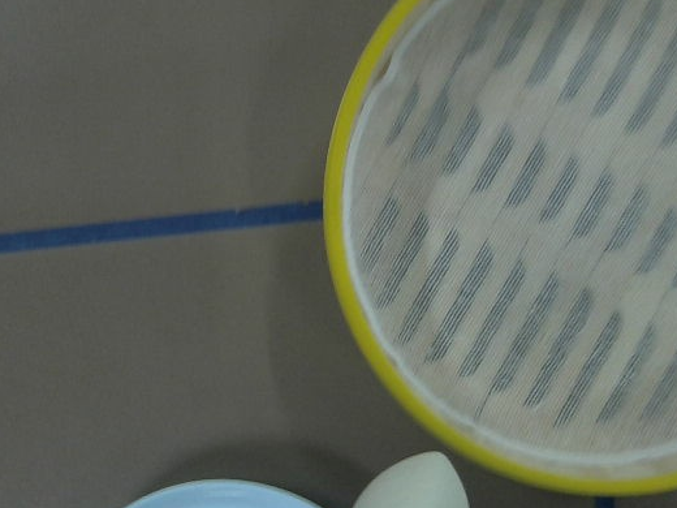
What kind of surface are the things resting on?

They are on a flat, plain greyish-brown surface marked with blue tape-like strips.

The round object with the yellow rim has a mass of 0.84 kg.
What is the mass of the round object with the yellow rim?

0.84 kg

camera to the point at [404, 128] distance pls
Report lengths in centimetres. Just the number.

25.8

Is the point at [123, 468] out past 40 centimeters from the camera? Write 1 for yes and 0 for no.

0

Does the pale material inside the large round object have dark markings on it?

Yes, rows of dark dashes

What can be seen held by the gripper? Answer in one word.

Nothing

